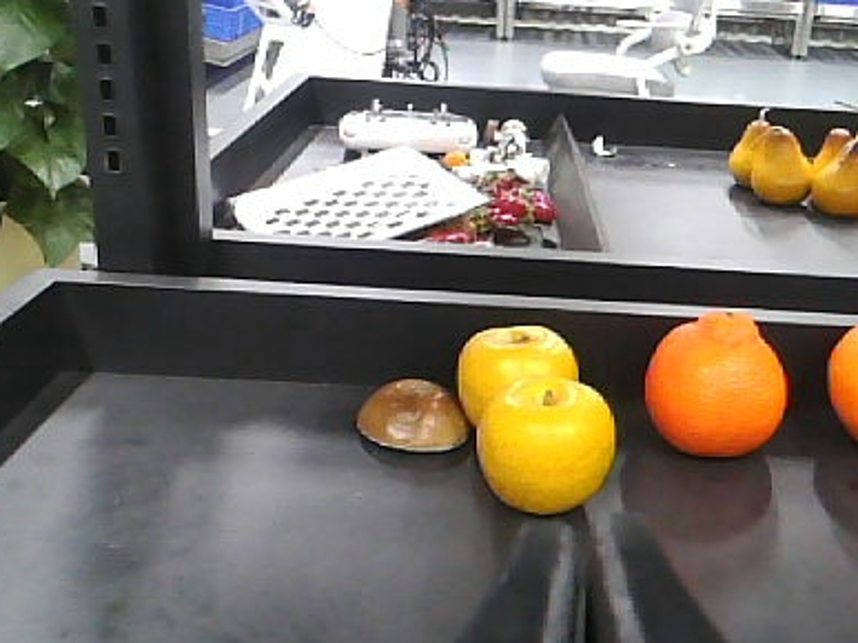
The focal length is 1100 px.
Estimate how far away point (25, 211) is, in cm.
194.2
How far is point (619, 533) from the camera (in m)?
0.110
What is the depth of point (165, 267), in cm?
81.4
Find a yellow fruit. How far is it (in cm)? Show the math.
Position in the image: (548, 431)
Endpoints: (477, 445), (615, 445)
Size in pixels = 615 - 477 = 138 px
Real size ≈ 8.2 cm
Distance from the camera = focal length * real size / size in pixels = 1100 * 8.2 / 138 = 65.4 cm
